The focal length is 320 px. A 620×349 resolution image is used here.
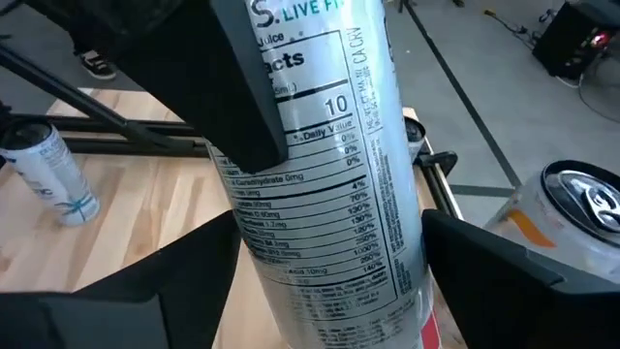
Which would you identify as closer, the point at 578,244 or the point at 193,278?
the point at 193,278

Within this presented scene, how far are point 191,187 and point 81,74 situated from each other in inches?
81.63

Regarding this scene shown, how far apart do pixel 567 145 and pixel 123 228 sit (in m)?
2.647

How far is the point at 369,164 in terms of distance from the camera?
0.250 feet

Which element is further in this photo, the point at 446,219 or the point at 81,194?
the point at 81,194

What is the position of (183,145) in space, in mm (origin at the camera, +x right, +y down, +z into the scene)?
(-217, -45, 550)

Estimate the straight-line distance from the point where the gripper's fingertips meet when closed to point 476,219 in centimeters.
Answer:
173.4

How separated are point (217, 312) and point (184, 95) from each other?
0.058 m

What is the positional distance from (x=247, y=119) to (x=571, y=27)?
362.5 centimetres

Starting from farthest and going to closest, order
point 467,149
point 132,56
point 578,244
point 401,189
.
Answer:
point 467,149 > point 578,244 > point 401,189 > point 132,56

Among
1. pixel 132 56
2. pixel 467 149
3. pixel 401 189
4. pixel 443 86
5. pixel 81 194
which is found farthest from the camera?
pixel 443 86

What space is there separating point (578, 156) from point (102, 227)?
2639mm

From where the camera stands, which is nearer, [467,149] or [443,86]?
[467,149]

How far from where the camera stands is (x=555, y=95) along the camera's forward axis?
255.6 cm

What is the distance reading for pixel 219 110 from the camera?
0.215ft

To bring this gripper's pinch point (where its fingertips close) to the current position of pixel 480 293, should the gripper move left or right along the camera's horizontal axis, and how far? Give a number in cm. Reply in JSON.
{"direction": "right", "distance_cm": 3.2}

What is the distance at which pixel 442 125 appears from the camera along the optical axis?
2129 mm

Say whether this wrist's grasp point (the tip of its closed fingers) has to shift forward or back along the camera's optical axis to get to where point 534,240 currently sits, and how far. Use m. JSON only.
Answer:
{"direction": "forward", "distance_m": 0.045}

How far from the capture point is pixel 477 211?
5.376 ft

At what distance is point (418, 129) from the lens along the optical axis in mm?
443

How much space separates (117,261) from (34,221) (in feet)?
0.475

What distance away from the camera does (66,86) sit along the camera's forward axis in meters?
0.457

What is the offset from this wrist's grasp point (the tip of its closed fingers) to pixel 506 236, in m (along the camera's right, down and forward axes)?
(0.098, 0.017, 0.061)

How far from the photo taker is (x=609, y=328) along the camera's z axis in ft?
0.156

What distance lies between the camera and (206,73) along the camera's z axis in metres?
0.060

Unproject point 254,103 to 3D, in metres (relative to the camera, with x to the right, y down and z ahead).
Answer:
(-0.011, -0.014, 0.063)

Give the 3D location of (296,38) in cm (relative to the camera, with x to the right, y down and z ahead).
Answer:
(-0.2, -2.8, 6.6)
